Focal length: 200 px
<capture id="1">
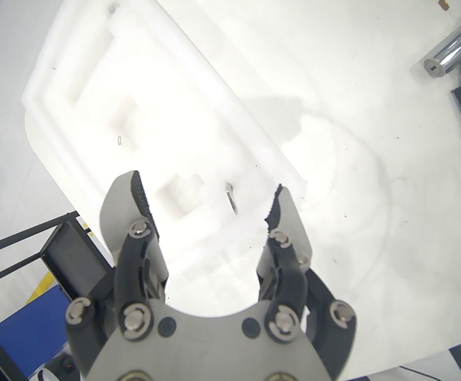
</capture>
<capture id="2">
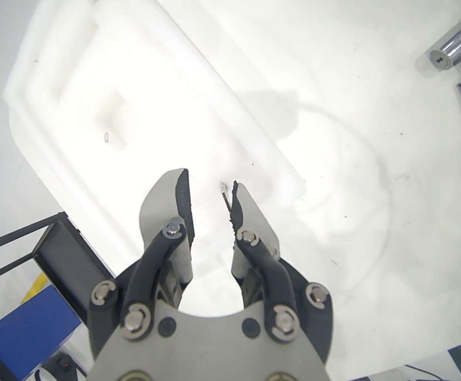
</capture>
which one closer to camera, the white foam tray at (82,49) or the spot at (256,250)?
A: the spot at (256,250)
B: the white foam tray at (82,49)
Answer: A
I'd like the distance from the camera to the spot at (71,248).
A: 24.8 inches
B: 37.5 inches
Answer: A
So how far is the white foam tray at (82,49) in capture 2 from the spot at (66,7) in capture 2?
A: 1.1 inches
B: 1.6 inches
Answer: B
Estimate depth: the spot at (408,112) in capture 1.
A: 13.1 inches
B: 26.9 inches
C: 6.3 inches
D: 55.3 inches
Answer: C
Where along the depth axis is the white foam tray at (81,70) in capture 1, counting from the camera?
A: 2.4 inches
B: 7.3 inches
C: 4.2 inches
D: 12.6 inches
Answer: B
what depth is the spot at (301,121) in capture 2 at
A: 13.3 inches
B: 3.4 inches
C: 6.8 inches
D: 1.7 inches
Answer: C
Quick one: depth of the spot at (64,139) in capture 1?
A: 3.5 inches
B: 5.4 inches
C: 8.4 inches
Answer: C
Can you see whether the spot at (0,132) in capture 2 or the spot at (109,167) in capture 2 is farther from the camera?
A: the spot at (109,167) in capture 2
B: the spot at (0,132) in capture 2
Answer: B
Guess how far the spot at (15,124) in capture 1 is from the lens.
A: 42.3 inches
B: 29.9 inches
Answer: A
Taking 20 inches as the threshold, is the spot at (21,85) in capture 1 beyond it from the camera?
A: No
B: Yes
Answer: B
